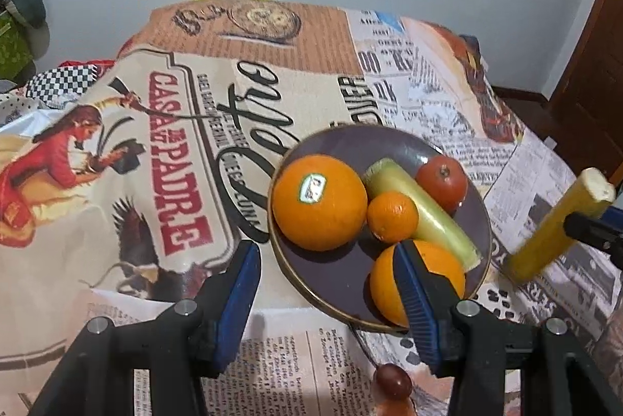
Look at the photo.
To pick up the big stickered orange seen at column 317, row 195, how wide is it across?
Answer: Roughly 0.063m.
depth from camera for the red tomato seen at column 442, row 175
Answer: Close to 0.244m.
